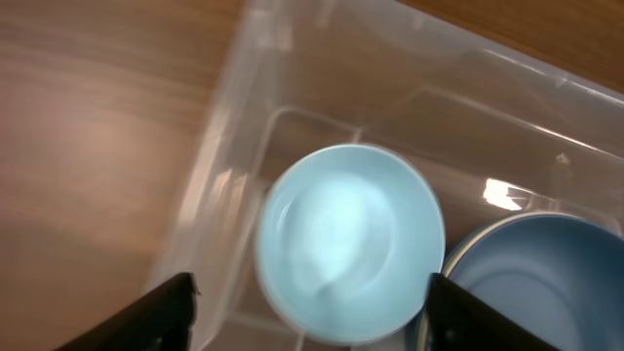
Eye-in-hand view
depth at point (x=378, y=78): 8 inches
point (x=178, y=72) observed depth: 10 inches
distance camera to point (x=440, y=326): 3 inches
farther target (point (x=440, y=268), point (x=221, y=274)): point (x=221, y=274)
point-to-point distance point (x=440, y=326)–point (x=378, y=78): 6 inches
point (x=101, y=82) distance from viewpoint: 10 inches
point (x=290, y=226) camera range: 9 inches
